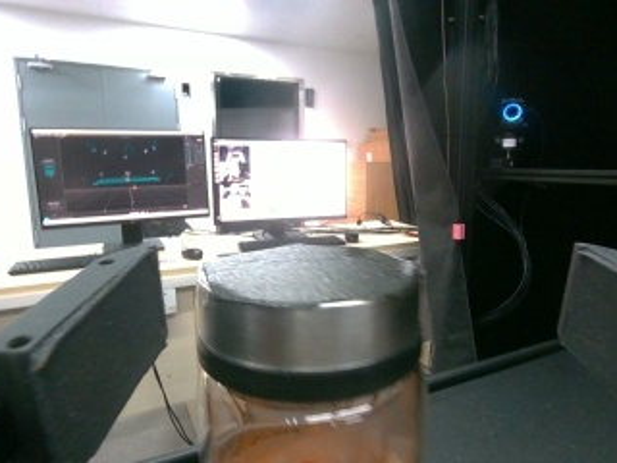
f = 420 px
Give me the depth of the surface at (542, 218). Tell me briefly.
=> From the lens, the surface at (542, 218) is about 4.3ft away.
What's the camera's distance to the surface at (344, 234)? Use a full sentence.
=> The image puts the surface at (344, 234) at a depth of 6.4ft.
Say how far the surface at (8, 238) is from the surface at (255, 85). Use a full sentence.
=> Taking depth into account, the surface at (8, 238) and the surface at (255, 85) are 8.0ft apart.
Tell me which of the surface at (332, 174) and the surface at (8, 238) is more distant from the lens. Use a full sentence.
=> Depth comparison of the surface at (332, 174) and the surface at (8, 238): the farther is the surface at (8, 238).
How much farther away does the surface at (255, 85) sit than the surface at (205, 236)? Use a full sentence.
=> The additional distance from the camera to the surface at (255, 85), beyond the surface at (205, 236), is 7.0ft.
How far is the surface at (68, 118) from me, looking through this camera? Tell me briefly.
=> Measured from the camera, the surface at (68, 118) is 11.3ft away.
